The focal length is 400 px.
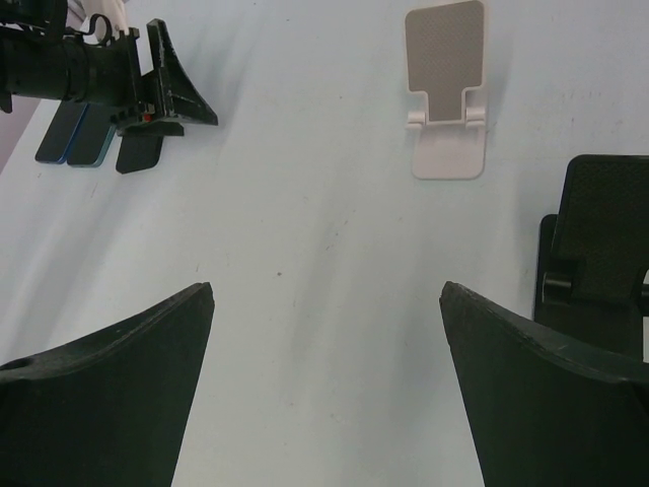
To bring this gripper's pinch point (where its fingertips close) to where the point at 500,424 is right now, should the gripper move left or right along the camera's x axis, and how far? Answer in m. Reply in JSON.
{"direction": "right", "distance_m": 0.044}

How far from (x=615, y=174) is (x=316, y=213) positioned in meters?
0.27

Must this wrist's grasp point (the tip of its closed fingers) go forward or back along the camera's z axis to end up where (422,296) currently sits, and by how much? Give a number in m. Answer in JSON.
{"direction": "forward", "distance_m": 0.203}

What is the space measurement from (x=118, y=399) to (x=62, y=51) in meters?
0.40

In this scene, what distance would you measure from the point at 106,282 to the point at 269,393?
0.27m

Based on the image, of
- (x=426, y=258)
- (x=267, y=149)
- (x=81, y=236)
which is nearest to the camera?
(x=426, y=258)

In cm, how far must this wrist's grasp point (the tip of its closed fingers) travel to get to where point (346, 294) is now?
23.0

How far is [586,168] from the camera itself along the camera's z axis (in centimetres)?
22.1

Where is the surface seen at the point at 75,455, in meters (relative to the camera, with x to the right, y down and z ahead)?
(-0.046, 0.038, 0.071)

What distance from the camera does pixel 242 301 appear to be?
41.4 centimetres

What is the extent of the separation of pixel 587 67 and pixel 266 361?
1.368 ft

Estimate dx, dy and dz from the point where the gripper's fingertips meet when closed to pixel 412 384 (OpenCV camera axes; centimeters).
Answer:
(7.0, 9.7, 18.0)

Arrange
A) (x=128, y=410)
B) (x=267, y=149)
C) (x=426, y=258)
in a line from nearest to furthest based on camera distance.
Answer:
(x=128, y=410), (x=426, y=258), (x=267, y=149)

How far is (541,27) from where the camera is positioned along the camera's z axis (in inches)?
16.03

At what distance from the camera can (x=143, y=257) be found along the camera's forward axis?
484mm

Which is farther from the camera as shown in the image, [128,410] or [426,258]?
[426,258]

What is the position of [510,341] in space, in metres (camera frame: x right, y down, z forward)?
(0.043, 0.022, 0.092)

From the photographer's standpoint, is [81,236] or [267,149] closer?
[267,149]

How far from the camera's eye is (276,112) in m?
0.49

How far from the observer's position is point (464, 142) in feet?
1.26

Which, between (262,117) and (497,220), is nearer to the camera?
(497,220)

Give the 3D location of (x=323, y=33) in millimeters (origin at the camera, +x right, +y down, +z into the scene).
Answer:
(-7, -279, 516)

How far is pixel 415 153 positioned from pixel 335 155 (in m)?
0.09

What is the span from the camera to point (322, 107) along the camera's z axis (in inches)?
18.52

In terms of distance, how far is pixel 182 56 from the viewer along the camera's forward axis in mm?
604

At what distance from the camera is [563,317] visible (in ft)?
1.00

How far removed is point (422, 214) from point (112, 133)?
0.49 metres
